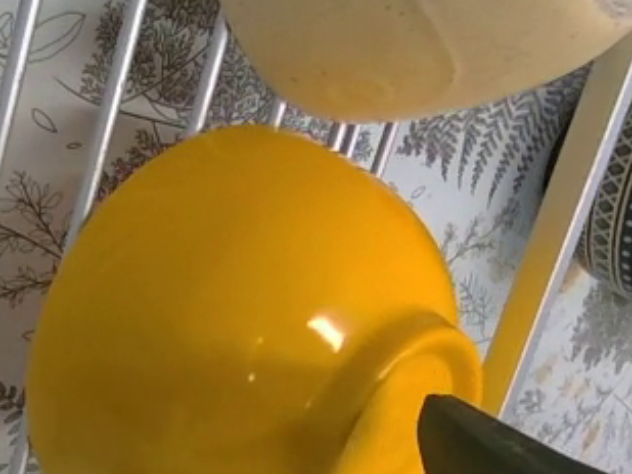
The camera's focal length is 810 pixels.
I want to know how far the spot at (596, 162) is from the camera. (Unit: metres)
0.213 metres
please estimate depth for the spot at (15, 62)
(Unit: metres)
0.177 metres
how far is it the spot at (107, 178) to the spot at (230, 258)
(Unit: metres)
0.079 metres
